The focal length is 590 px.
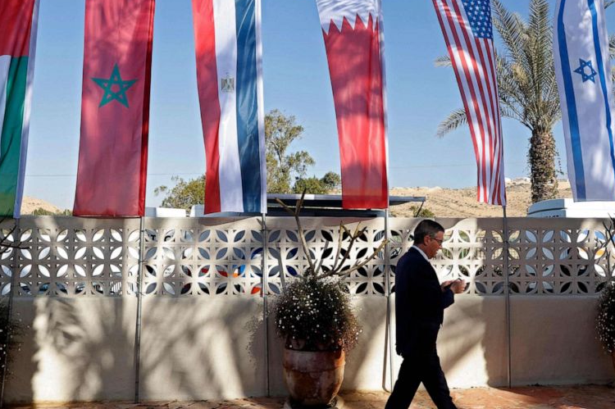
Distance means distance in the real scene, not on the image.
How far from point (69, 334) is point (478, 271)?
480 centimetres

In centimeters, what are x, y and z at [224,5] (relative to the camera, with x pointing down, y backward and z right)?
(-229, -691, -95)

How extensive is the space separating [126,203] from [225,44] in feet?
6.95

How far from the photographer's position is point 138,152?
22.1 ft

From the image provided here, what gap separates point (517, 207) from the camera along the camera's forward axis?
55009mm

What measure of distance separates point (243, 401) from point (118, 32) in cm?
438

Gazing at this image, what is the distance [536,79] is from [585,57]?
1194 centimetres

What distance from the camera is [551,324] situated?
6.95 meters

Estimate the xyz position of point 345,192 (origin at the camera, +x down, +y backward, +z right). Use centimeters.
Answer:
(-14, -677, 44)

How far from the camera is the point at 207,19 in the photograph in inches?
270

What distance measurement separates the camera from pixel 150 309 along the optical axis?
22.2 ft

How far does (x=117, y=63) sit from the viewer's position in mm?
6755

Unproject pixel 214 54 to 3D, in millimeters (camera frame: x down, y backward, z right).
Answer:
(-1702, -6811, -1053)

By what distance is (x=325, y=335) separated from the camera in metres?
5.97

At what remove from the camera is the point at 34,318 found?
673cm

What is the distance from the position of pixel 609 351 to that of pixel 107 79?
6.42 metres

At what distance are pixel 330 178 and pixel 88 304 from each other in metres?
38.6

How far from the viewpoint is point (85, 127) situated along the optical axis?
6.62 meters
